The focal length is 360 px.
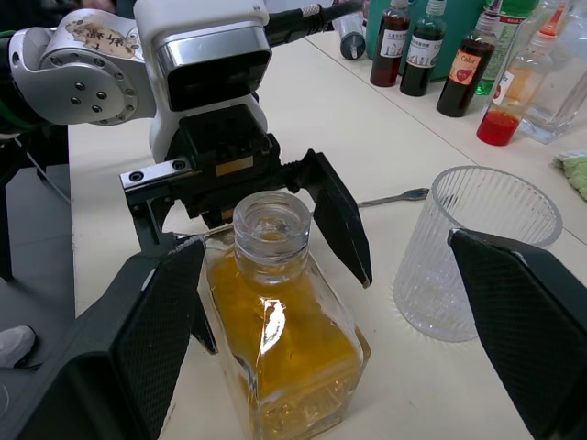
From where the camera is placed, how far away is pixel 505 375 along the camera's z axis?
79 mm

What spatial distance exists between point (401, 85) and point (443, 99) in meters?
0.072

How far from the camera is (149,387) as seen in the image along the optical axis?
6.6 cm

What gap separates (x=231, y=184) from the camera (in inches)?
7.02

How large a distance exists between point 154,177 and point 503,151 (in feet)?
1.315

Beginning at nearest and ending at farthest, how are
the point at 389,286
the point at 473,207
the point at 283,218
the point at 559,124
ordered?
1. the point at 283,218
2. the point at 473,207
3. the point at 389,286
4. the point at 559,124

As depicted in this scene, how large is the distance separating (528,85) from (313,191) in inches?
12.80

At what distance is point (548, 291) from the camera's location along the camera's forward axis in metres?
0.065

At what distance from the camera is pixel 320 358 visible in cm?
13.4

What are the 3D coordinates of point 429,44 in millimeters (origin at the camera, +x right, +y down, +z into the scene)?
(171, -216, 452)

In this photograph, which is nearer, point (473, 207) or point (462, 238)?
point (462, 238)

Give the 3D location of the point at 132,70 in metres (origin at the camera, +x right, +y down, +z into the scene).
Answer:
(-0.093, -0.084, 0.206)

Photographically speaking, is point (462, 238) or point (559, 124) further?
point (559, 124)

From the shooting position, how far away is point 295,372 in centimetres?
13.0

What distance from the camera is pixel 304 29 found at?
0.566ft

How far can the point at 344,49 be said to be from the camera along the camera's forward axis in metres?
0.572

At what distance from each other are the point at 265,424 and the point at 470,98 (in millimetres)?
447
